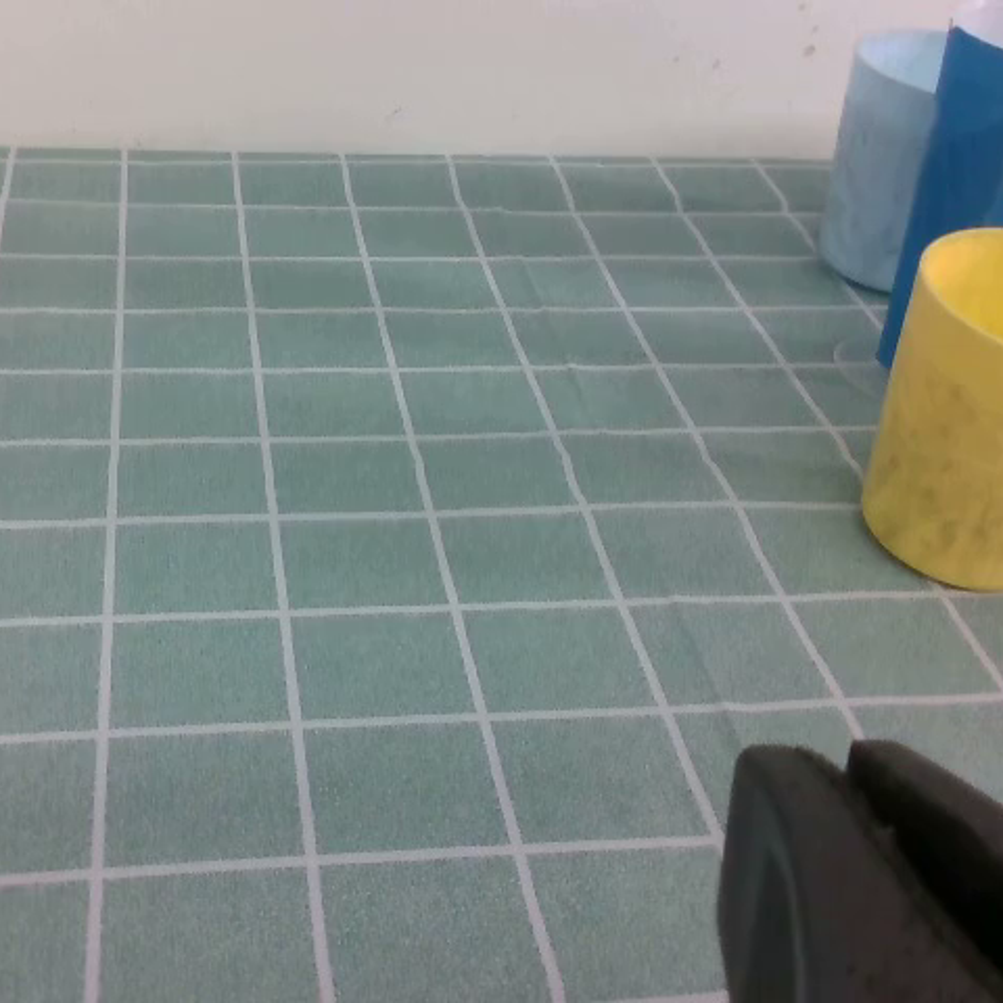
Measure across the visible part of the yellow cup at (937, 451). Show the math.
Actual size ≈ 10.5 cm
Edge pixels: (937, 239), (937, 579)
Size in pixels = 579 − 239 = 340 px
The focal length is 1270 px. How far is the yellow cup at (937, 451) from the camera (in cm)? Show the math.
Depth = focal length × actual size ÷ size in pixels = 1270 × 10.5 ÷ 340 = 39.2 cm
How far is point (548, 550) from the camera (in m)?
0.40
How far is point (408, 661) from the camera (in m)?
0.36
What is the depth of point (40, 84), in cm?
59.3
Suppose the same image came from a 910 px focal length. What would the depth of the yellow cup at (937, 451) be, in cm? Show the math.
Depth = focal length × actual size ÷ size in pixels = 910 × 10.5 ÷ 340 = 28.1 cm
